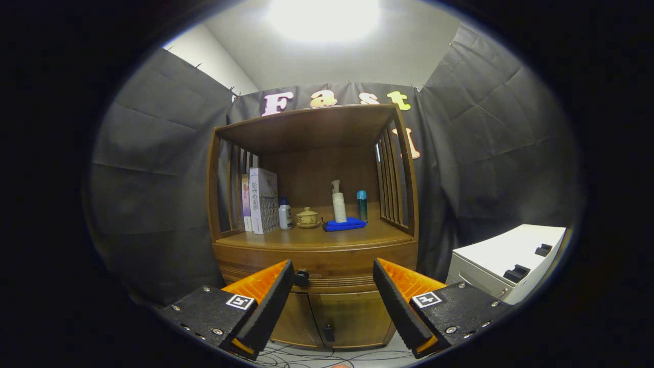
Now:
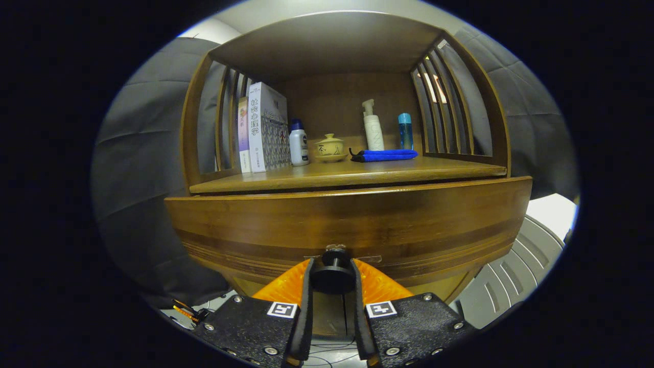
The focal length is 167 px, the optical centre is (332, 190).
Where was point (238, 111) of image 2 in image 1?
[242, 185]
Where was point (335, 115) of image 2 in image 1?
[312, 188]
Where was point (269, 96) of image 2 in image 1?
[264, 178]
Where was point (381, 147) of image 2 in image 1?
[343, 217]
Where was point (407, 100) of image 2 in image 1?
[369, 173]
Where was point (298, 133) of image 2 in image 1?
[285, 207]
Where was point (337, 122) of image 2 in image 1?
[314, 194]
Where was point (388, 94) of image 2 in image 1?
[354, 169]
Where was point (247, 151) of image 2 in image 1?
[249, 217]
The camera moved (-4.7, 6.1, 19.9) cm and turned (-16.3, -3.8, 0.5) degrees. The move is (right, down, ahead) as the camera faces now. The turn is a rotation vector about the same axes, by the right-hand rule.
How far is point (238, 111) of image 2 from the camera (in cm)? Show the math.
In image 1: (242, 185)
Lens distortion: too large to triangulate
Estimated depth ~ 34.3 cm
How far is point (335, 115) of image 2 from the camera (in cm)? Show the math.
In image 1: (312, 188)
Lens distortion: too large to triangulate
Estimated depth ~ 47.7 cm
